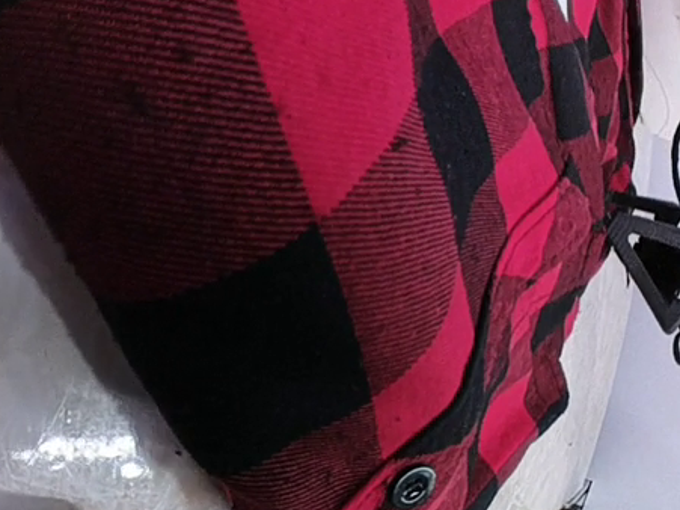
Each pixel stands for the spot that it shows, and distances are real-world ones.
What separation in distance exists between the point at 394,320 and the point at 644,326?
0.805m

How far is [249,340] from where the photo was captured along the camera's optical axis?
7.7 centimetres

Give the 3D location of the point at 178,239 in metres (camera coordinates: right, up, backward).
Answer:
(-0.021, 0.002, -0.067)

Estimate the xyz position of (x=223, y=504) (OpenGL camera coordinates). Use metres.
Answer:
(-0.029, -0.062, -0.120)

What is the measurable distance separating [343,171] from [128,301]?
3.6 cm

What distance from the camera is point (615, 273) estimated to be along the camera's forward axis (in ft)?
1.738

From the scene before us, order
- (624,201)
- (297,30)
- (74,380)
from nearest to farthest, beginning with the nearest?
(297,30)
(74,380)
(624,201)

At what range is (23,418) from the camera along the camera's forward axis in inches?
3.07

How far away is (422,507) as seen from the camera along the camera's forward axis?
0.387 ft

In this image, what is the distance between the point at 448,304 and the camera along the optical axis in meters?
0.098

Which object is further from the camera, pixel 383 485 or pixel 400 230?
pixel 383 485

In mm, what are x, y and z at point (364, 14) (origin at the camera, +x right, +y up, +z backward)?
(4, 34, -70)

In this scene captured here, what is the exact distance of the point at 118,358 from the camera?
0.093 m

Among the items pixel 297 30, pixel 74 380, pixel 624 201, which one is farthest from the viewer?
pixel 624 201

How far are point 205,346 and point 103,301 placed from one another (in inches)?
0.69

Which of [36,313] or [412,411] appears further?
[412,411]

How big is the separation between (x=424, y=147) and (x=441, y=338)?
36 millimetres

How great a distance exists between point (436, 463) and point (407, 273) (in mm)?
53

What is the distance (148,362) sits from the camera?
7.9 centimetres

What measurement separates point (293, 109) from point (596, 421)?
69.4 centimetres

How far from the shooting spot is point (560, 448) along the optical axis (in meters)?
0.447

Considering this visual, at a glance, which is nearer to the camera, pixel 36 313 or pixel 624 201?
pixel 36 313

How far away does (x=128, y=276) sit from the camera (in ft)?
0.229
